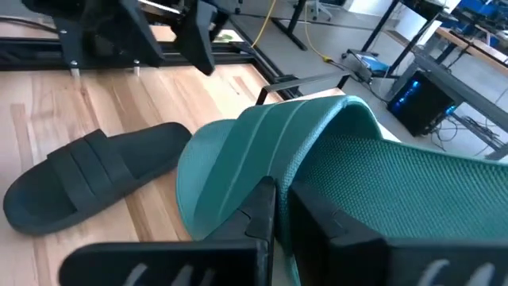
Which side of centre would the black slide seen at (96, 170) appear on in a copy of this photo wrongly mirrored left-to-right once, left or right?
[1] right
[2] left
[1]
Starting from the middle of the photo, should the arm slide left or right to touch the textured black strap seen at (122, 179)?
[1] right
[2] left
[2]
